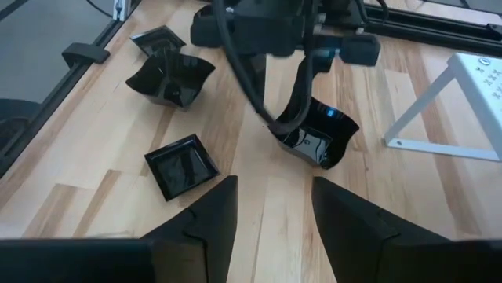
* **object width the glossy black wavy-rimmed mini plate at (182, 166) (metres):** 0.060
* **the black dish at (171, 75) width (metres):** 0.080
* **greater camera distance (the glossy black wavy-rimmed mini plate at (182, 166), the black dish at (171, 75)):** black dish
